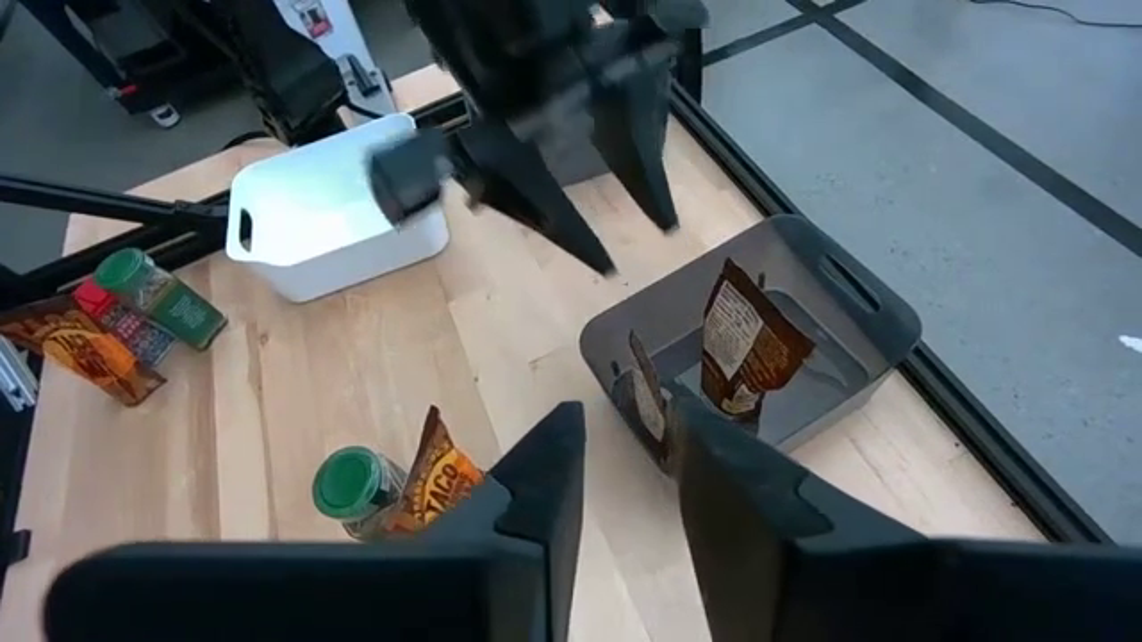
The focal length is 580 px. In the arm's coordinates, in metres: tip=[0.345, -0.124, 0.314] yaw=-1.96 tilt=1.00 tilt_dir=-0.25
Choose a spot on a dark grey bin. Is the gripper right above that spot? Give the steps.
Dark grey bin: at (834, 300)
Going straight down, the gripper lands at: (697, 640)
Gap right in the picture ≈ 0.132 m
Gap up in the picture ≈ 0.224 m
Picture right, in the arm's axes = (cos(yaw), sin(yaw)) = (cos(-1.96), sin(-1.96)) = (-0.379, -0.925)
Picture up, in the arm's axes = (-sin(yaw), cos(yaw)) = (0.925, -0.379)
Move = gap right * picture right + gap up * picture up = 0.132 * (-0.379, -0.925) + 0.224 * (0.925, -0.379) = (0.157, -0.207) m
Target = tip + move = (0.345, -0.124) + (0.157, -0.207) = (0.502, -0.331) m
Distance to move = sqrt(0.157^2 + (-0.207)^2) = 0.260 m
Lined up (within 0.02 m)? 0.260 >= 0.02, so no
